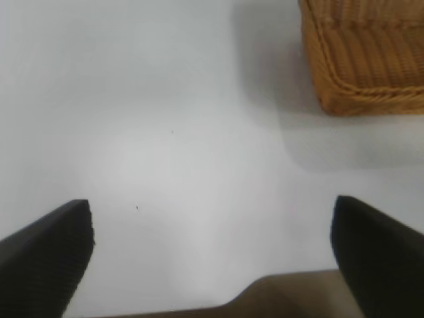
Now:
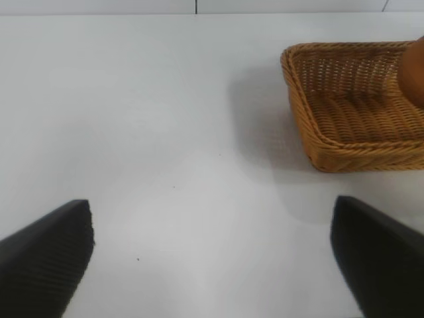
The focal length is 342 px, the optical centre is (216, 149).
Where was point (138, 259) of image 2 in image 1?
[136, 206]
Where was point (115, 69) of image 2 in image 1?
out of view
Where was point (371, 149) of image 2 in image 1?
[391, 95]
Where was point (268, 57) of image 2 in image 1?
out of view
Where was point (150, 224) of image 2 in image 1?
[148, 170]
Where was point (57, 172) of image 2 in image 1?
[46, 112]
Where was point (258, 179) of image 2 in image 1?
[263, 122]
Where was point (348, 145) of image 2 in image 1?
[366, 90]
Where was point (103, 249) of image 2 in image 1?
[100, 195]
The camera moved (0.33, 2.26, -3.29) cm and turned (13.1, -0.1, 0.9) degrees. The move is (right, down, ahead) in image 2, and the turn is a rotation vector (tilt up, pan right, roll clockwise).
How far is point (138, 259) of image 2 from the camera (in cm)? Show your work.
In image 1: (136, 206)
Lens distortion: small
With the camera's turn undone = (136, 206) rotated by (-13.1, 0.1, -0.9) degrees = (133, 292)
Disparity in y = 292 - 259 = 33 px
Pixels from centre = 292 - 149 = 143 px
Depth = (focal length * move down - pixels from centre * move ahead) / disparity = (342 * 2.26 - 143 * (-3.29)) / 33 = (772.92 - (-470.47)) / 33 = 1243.39 / 33 = 37.7 cm
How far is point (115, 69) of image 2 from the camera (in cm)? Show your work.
In image 1: out of view, so can't triangulate
Depth by eye: about 55.9 cm
